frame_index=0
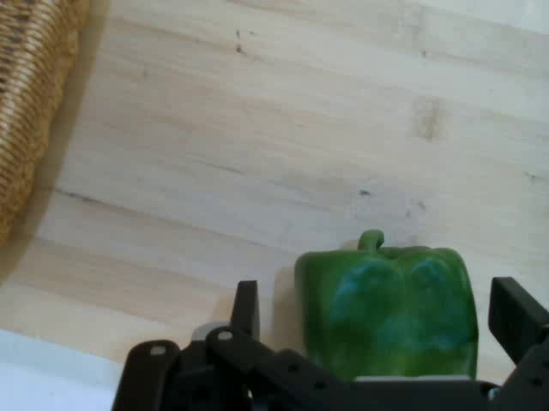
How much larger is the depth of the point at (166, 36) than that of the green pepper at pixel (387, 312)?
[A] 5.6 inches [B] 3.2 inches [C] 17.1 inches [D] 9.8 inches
[B] 3.2 inches
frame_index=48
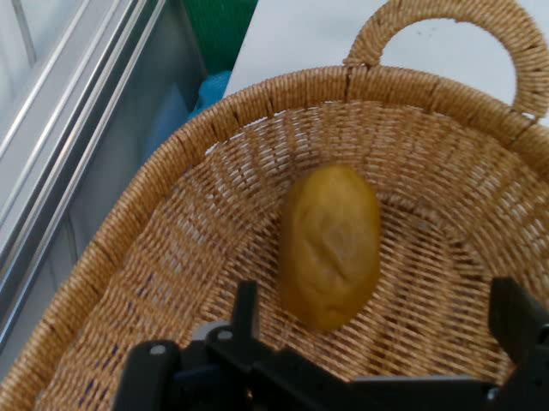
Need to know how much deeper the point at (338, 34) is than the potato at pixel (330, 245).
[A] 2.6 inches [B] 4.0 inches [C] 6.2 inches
[C] 6.2 inches
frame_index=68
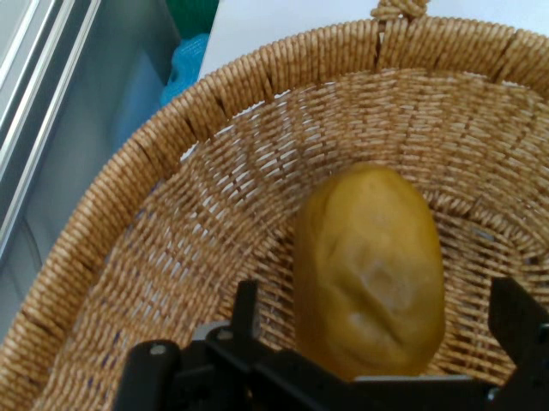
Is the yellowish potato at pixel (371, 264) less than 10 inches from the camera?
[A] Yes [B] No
[A] Yes
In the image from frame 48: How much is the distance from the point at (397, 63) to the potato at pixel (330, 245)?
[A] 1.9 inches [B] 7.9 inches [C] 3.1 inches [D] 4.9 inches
[B] 7.9 inches
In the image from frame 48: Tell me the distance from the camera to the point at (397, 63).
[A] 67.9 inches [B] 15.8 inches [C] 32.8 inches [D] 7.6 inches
[B] 15.8 inches
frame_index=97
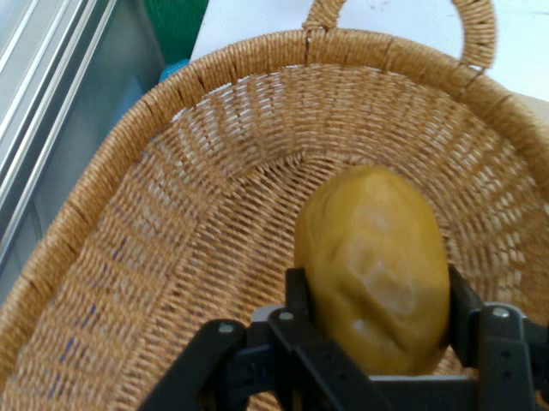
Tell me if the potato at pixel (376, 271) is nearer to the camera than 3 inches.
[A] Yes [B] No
[B] No
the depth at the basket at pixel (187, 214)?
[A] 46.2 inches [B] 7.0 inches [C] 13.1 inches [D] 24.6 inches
[C] 13.1 inches
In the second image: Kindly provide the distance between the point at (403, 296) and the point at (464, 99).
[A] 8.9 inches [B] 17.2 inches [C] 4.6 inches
[C] 4.6 inches
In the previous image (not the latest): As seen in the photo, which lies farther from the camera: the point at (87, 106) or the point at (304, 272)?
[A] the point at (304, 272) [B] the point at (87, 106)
[B] the point at (87, 106)
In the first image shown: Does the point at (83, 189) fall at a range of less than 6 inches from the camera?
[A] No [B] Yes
[A] No
